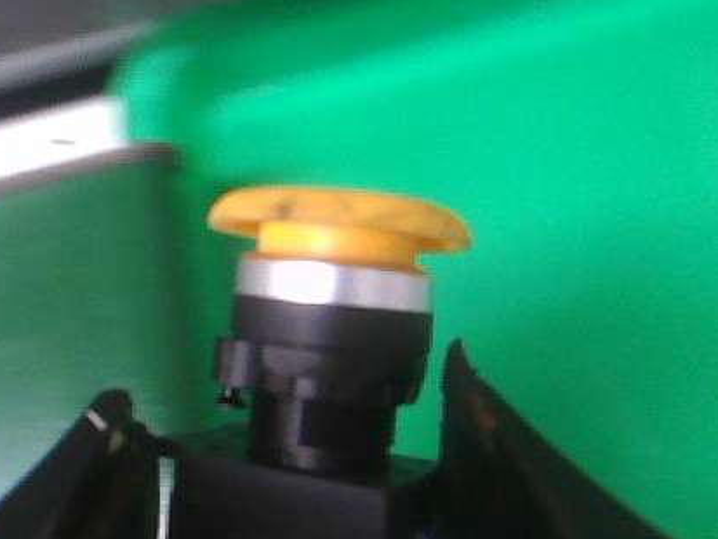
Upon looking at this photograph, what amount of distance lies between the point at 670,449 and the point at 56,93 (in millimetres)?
212

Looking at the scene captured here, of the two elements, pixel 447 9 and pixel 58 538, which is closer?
pixel 58 538

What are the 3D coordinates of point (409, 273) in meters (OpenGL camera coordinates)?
(0.006, 0.000, -0.104)

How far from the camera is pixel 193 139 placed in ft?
0.861

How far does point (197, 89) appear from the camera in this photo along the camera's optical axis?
264 millimetres

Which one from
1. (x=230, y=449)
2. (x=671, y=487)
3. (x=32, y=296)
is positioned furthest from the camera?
(x=671, y=487)

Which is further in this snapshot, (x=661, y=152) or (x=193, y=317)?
(x=661, y=152)

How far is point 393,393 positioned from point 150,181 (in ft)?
0.433

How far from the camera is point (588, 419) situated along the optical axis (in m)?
0.259

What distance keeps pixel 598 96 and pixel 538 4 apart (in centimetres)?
3.6

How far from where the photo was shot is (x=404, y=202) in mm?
104

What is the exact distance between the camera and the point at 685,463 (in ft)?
0.835

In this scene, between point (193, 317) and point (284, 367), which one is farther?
point (193, 317)

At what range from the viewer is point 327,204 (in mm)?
102

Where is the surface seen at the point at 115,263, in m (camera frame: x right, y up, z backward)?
(-0.060, 0.001, -0.209)

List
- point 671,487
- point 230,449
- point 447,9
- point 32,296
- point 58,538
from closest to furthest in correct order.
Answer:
1. point 58,538
2. point 230,449
3. point 32,296
4. point 671,487
5. point 447,9

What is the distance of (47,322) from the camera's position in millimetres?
206

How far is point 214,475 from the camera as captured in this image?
9.2 centimetres

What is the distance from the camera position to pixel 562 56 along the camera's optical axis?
0.936 feet

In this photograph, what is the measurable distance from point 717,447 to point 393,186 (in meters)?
0.119

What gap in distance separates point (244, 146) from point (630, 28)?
0.131m

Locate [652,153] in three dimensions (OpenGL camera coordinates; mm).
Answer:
(91, 36, -277)

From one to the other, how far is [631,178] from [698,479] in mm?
89
